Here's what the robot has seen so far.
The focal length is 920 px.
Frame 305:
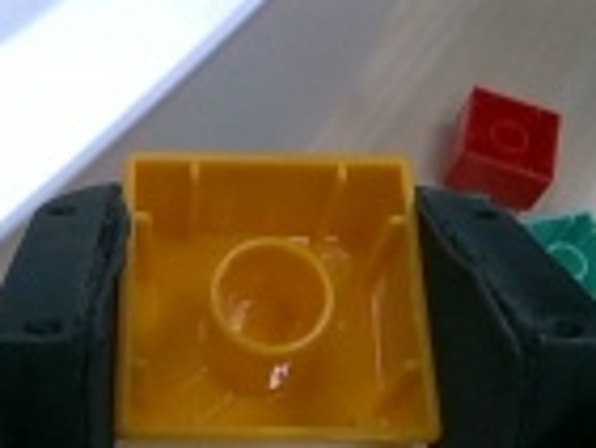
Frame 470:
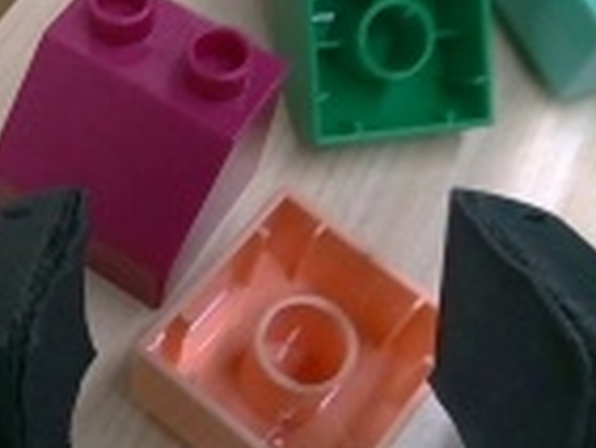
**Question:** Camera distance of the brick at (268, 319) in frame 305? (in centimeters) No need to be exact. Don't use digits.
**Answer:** ten centimetres

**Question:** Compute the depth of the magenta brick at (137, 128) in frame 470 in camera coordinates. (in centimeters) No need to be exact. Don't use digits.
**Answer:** twelve centimetres

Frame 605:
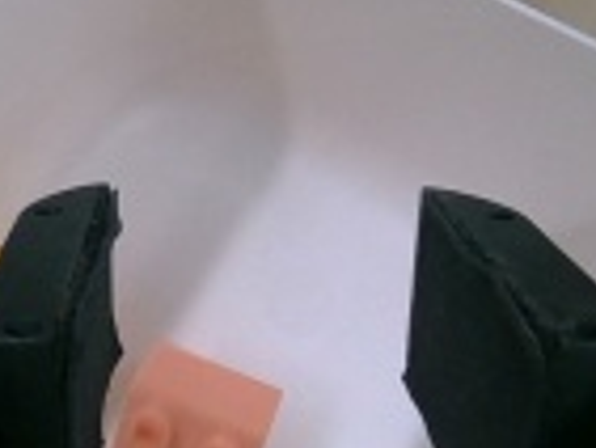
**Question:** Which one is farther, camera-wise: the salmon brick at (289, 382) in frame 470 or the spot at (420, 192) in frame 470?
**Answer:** the spot at (420, 192) in frame 470

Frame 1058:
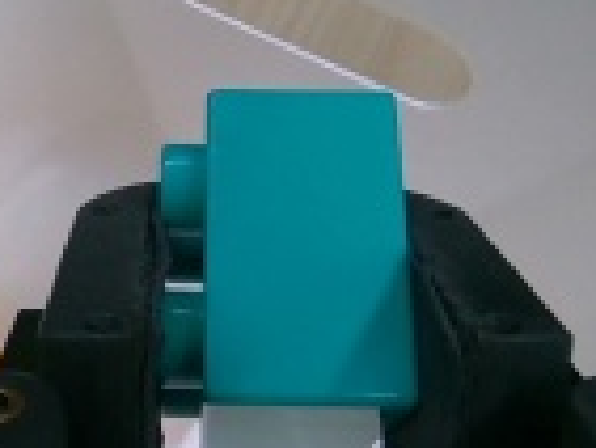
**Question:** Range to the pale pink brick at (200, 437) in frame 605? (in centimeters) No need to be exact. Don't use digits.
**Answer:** twenty-one centimetres

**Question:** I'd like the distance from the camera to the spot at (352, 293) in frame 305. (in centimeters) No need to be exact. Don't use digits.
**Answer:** eleven centimetres

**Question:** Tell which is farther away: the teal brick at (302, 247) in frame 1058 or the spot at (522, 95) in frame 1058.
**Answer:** the spot at (522, 95) in frame 1058

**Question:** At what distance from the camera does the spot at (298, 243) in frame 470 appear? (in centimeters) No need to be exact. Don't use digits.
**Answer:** thirteen centimetres

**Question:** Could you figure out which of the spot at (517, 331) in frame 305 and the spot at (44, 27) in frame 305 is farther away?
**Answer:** the spot at (44, 27) in frame 305

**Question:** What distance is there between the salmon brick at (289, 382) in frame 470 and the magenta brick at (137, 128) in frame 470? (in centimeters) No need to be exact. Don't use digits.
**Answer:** four centimetres

